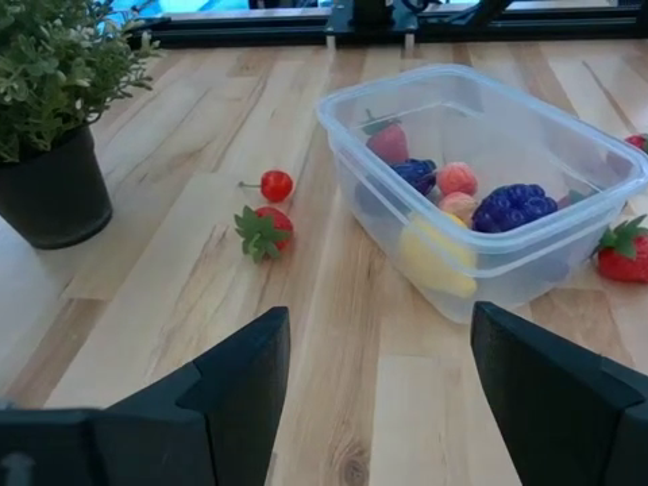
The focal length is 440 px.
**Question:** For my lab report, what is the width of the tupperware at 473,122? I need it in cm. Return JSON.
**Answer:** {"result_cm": 17.3}

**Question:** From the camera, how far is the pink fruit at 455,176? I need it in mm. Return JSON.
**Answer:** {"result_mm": 313}

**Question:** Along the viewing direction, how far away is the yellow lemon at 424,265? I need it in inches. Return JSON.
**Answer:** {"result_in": 9.4}

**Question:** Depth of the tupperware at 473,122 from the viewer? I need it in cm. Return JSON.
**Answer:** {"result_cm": 31.6}

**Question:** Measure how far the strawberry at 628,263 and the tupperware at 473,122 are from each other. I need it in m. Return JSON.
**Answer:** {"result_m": 0.138}

